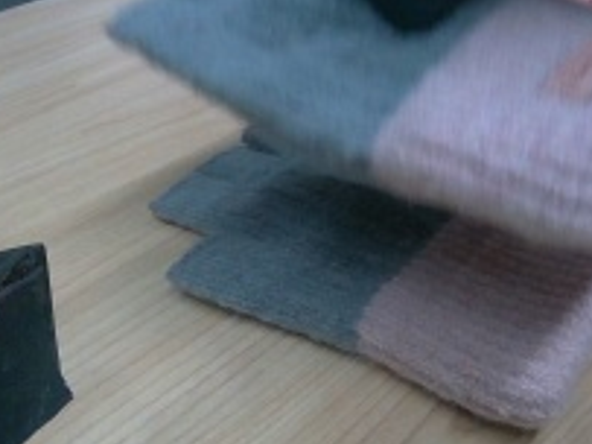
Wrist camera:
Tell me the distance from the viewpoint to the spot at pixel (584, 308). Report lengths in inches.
approx. 6.2in
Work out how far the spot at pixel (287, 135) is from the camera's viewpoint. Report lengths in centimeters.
approx. 14.7cm
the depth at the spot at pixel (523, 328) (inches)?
approx. 6.1in
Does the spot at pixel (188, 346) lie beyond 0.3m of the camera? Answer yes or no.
no
